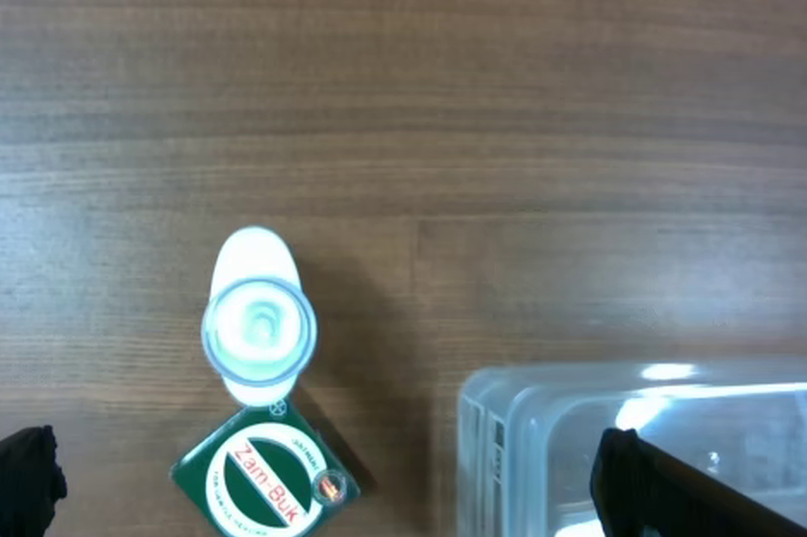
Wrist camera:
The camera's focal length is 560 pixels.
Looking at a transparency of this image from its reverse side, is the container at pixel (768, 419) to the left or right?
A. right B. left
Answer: B.
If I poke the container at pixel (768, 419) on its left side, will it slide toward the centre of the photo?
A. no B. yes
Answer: A.
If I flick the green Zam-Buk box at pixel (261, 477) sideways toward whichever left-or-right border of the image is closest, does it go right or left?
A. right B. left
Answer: B.
